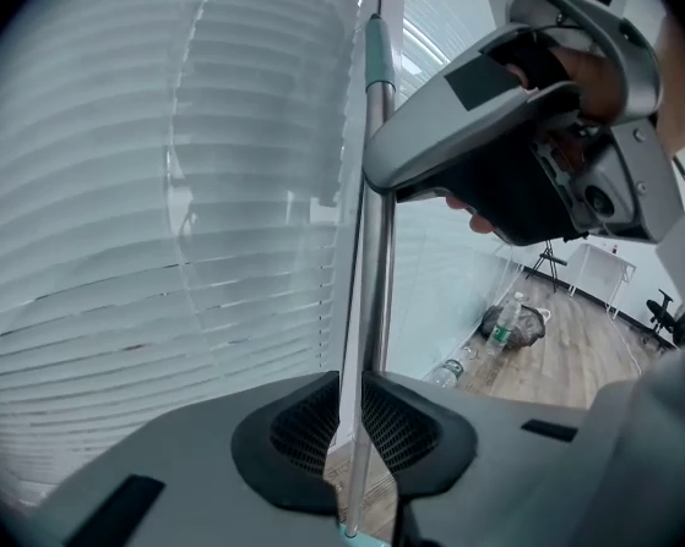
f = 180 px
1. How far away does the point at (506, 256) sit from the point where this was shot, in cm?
~88.8 cm
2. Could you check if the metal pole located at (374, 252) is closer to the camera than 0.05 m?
No
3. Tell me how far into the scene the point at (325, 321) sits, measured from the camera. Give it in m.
~0.251 m
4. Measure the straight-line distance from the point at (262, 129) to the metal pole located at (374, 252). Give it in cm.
~14.9 cm
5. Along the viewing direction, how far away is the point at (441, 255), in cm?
~37.6 cm
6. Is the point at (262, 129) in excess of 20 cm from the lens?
No
